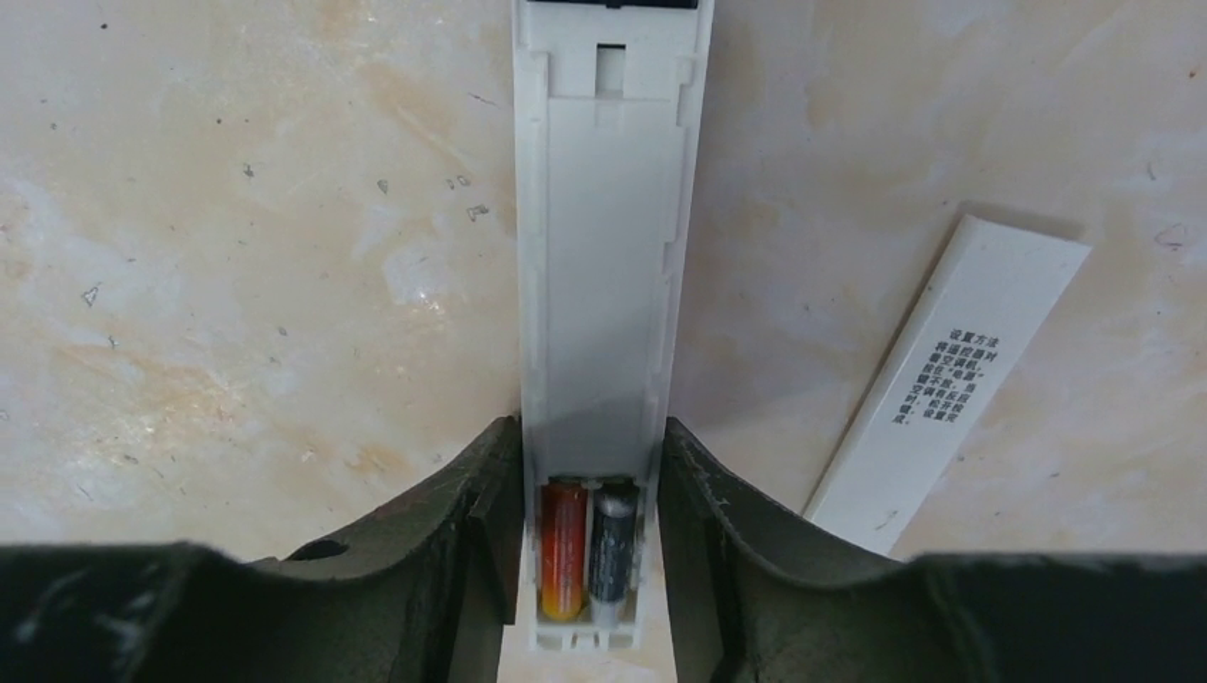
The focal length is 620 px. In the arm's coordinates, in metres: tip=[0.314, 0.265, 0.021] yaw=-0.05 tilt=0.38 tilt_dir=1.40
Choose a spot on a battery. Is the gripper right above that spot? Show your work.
Battery: pixel (564, 497)
Spot straight below the gripper: (587, 430)
Error right in the picture ≈ -0.006 m
Error up in the picture ≈ -0.003 m
Picture right, in the arm's axes = (cos(yaw), sin(yaw)) = (cos(-0.05), sin(-0.05)) = (0.999, -0.050)
Picture up, in the arm's axes = (-sin(yaw), cos(yaw)) = (0.050, 0.999)
Move = error right · picture right + error up · picture up = -0.006 · (0.999, -0.050) + (-0.003) · (0.050, 0.999) = (-0.006, -0.003) m
Goal = tip + move = (0.314, 0.265) + (-0.006, -0.003) = (0.308, 0.262) m
Distance to move = √((-0.006)² + (-0.003)²) = 0.007 m
Lined up (within 0.02 m)? 0.007 < 0.02, so yes
